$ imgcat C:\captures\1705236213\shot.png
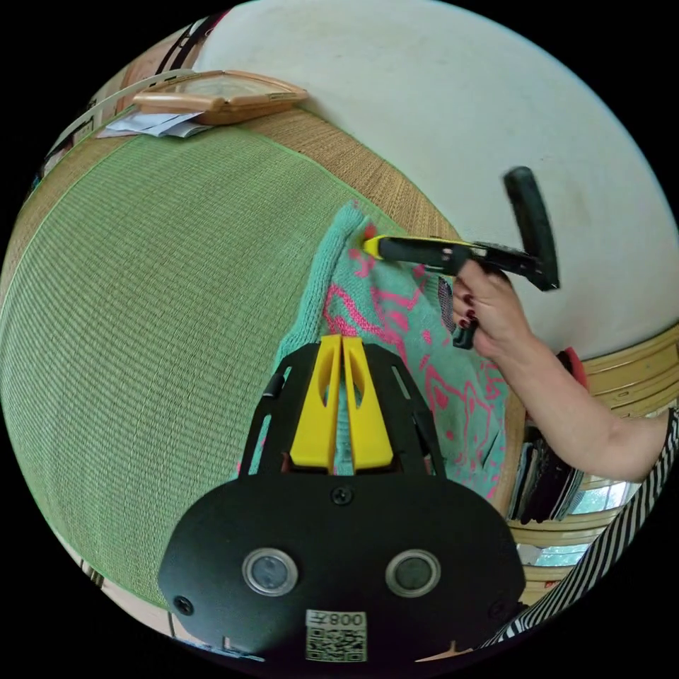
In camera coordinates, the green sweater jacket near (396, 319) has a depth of 26 cm.
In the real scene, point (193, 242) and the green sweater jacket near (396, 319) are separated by 28 cm, point to point.
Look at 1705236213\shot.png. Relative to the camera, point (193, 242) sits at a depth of 18 cm.
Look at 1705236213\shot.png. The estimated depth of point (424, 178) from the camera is 47 cm.
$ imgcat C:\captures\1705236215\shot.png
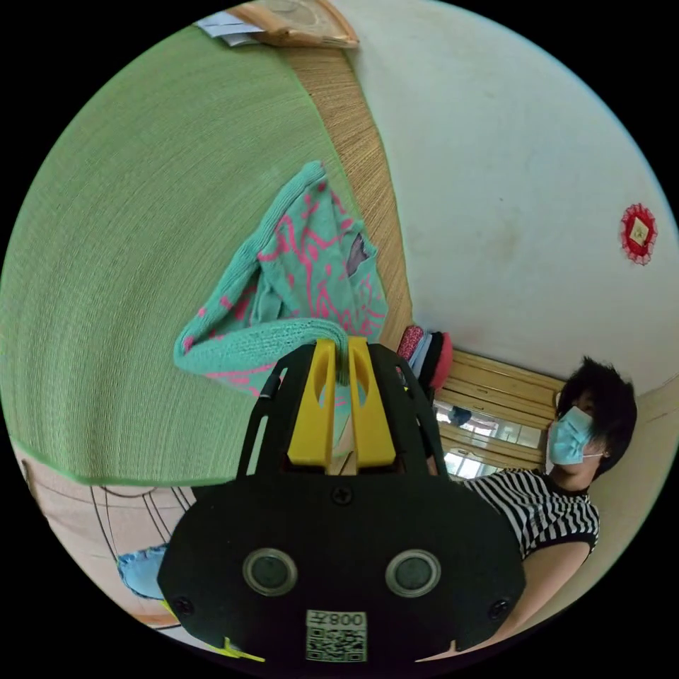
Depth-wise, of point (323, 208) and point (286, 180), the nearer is point (286, 180).
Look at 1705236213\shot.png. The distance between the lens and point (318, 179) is 29 cm.
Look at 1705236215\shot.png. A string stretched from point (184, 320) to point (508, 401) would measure 210 cm.
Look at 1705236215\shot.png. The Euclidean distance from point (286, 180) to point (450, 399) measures 180 cm.
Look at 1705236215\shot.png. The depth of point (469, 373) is 156 cm.
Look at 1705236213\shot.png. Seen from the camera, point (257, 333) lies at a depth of 20 cm.
